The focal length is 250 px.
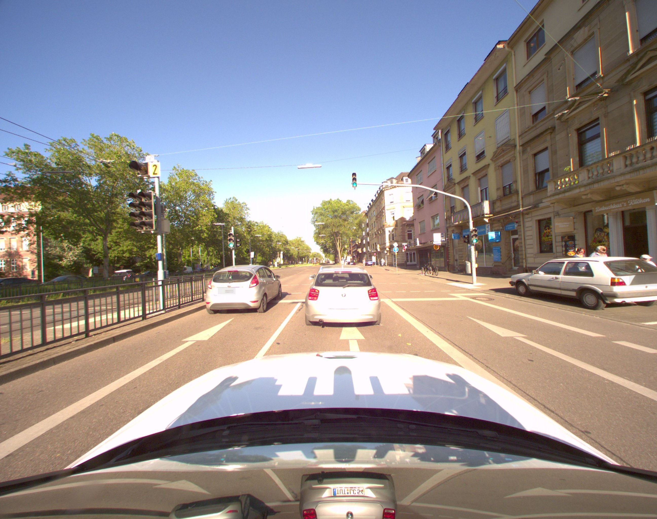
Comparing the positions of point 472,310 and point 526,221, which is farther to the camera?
point 526,221

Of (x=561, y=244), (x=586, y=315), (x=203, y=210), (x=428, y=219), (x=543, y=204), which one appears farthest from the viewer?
(x=203, y=210)

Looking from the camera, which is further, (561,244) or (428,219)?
(428,219)

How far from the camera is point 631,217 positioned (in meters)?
11.4

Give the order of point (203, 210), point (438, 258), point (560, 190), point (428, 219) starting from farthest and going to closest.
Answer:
point (203, 210), point (428, 219), point (438, 258), point (560, 190)

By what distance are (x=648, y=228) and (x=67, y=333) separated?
689 inches

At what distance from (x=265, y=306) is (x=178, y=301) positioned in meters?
3.90

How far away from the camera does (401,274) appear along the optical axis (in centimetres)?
2378

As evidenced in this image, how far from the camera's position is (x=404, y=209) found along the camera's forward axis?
47.6 meters

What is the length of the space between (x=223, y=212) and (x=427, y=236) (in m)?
43.3

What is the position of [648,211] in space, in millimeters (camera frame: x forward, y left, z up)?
(8815, -11314, 1631)

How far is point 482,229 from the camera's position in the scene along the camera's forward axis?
1861cm

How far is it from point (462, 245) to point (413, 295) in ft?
45.8

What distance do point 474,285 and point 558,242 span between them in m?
4.53

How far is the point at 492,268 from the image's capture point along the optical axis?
17.7 metres

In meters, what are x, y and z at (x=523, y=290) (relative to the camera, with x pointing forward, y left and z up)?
(9.39, -7.28, -1.23)

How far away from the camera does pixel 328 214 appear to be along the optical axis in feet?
205

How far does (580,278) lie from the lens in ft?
23.5

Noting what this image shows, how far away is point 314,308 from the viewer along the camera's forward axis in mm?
5190

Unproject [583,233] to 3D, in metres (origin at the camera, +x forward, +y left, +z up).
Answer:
(11.30, -11.50, 1.13)

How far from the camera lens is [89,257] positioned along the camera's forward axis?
47156mm

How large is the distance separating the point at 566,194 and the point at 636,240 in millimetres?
4318

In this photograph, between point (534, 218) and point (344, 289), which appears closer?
point (344, 289)
